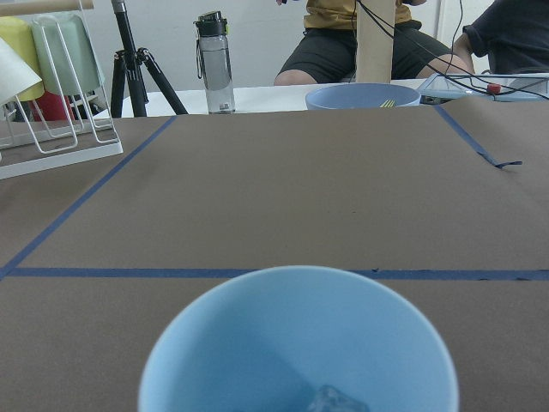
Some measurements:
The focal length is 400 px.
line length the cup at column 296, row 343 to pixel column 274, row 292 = 2 centimetres.
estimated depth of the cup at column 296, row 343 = 14 centimetres.
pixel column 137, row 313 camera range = 25 centimetres.
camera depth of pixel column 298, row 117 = 59 centimetres.
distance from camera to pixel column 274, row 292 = 13 centimetres.
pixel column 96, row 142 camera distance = 53 centimetres.
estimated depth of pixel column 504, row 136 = 46 centimetres.
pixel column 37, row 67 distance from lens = 48 centimetres.
